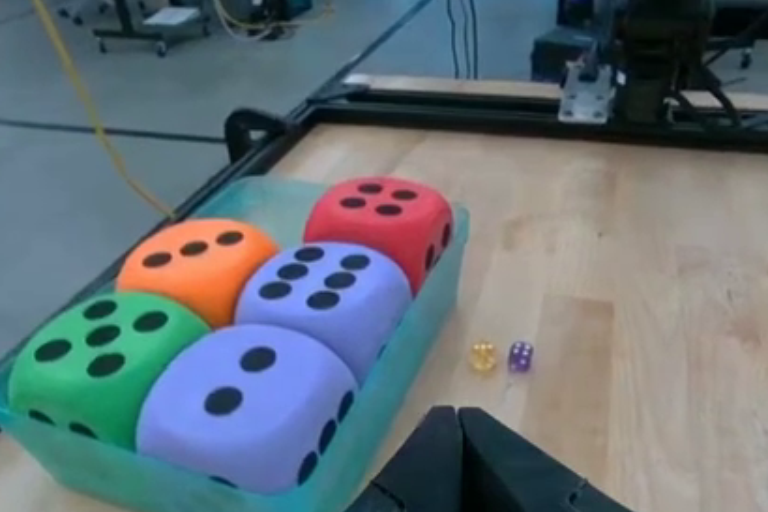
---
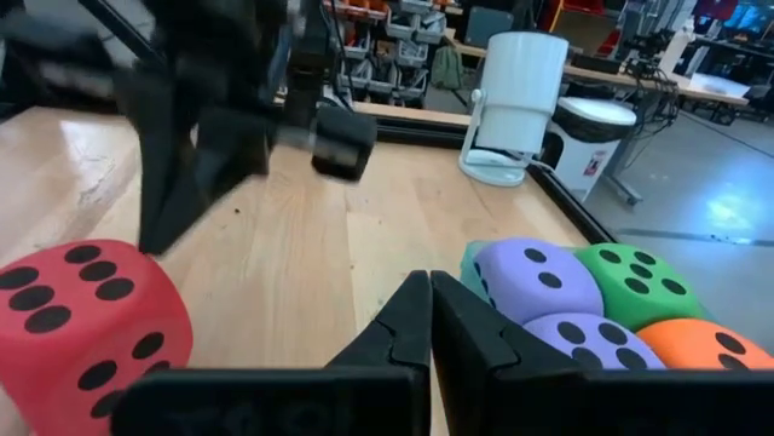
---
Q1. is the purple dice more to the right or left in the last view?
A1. right

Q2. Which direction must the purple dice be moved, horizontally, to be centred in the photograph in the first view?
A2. right

